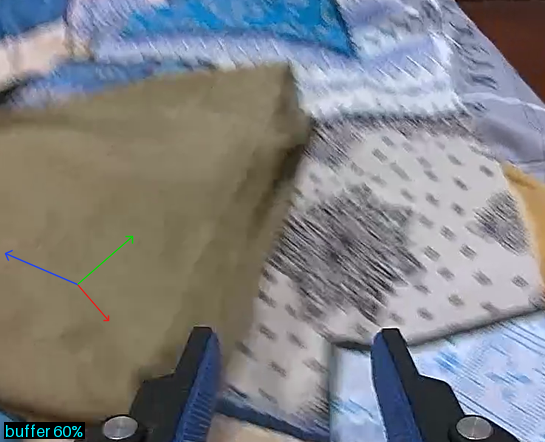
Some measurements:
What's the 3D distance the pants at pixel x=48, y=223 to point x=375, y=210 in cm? Around 21.1 centimeters.
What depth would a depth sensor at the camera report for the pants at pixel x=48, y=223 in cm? Estimated at 23.3 centimeters.
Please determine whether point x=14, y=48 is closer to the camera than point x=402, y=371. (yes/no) No.
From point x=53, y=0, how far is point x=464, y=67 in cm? Somewhere around 67.3 centimeters.
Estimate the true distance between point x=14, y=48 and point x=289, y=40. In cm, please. ~50.5 centimeters
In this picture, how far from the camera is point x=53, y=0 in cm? Roughly 67.0 centimeters.
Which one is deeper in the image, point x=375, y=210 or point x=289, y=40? The more distant is point x=289, y=40.
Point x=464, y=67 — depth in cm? Maybe 43.1 centimeters.
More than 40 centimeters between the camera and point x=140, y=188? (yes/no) No.
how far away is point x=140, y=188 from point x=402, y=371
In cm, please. 21.7 centimeters
